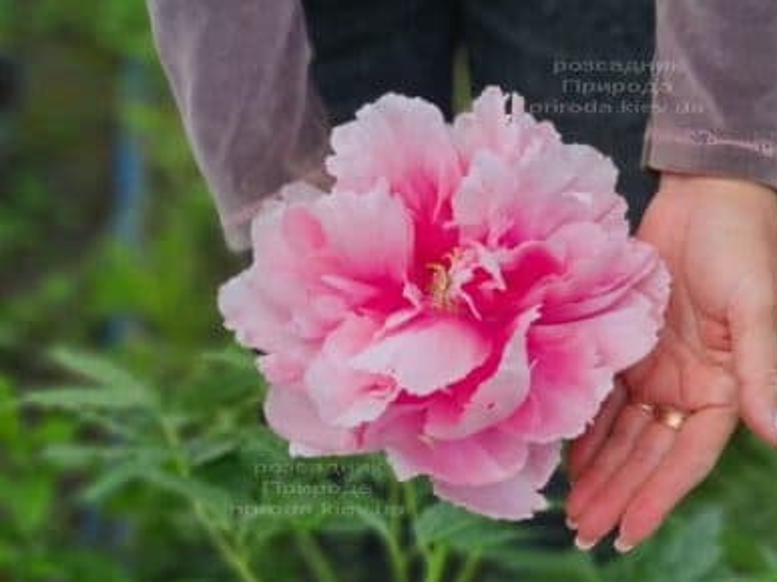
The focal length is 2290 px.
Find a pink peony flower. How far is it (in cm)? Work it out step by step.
Location: (448, 298)
Endpoints: (260, 358), (645, 245)
Size in pixels = √((645 - 260)² + (358 - 245)²) = 401 px
True size ≈ 15.9 cm
Depth = focal length · true size / size in pixels = 2290 · 15.9 / 401 = 90.8 cm
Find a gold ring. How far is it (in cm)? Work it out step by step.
Location: (665, 414)
Endpoints: (635, 404), (683, 420)
Size in pixels = √((683 - 635)² + (420 - 404)²) = 51 px
True size ≈ 2.2 cm
Depth = focal length · true size / size in pixels = 2290 · 2.2 / 51 = 98.8 cm
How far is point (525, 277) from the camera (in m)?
0.904
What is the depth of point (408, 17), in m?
1.159
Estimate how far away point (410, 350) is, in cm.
88.3
